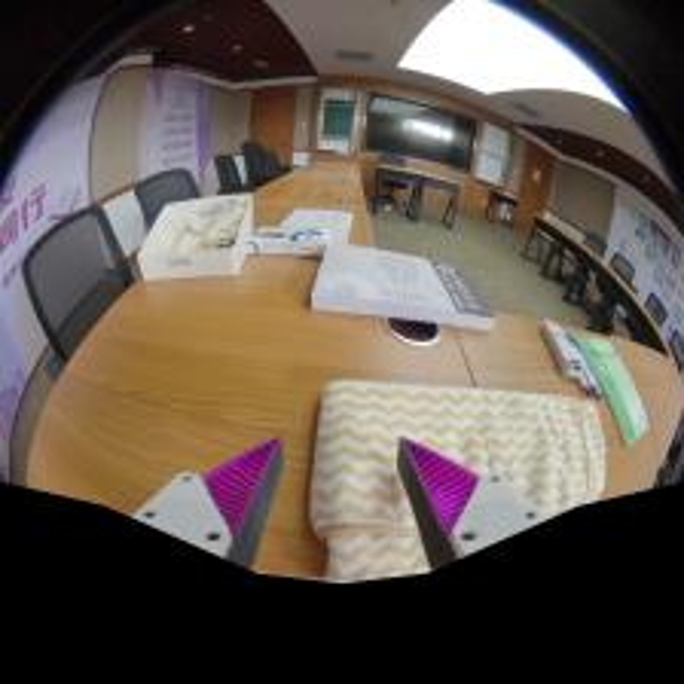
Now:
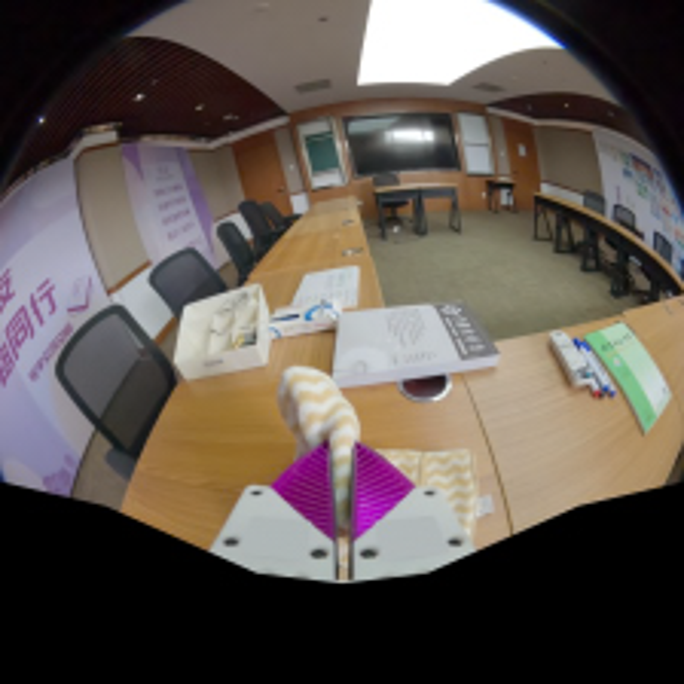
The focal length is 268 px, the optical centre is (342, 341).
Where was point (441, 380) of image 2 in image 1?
[431, 328]
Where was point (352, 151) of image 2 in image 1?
[368, 126]
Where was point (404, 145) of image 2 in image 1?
[420, 135]
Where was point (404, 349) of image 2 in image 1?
[396, 286]
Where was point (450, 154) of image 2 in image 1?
[463, 156]
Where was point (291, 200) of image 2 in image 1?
[293, 155]
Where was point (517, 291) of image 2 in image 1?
[494, 297]
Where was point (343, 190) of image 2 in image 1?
[347, 158]
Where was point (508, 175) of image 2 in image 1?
[514, 193]
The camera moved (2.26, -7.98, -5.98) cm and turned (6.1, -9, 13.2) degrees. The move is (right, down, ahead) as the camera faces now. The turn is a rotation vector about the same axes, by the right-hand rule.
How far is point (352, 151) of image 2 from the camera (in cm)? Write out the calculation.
Match in image 1: (368, 126)
Lens distortion: too large to triangulate
Depth by eye ~ 443.5 cm
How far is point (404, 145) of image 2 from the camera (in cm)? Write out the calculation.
Match in image 1: (420, 135)
Lens distortion: too large to triangulate
Depth by eye ~ 429.0 cm
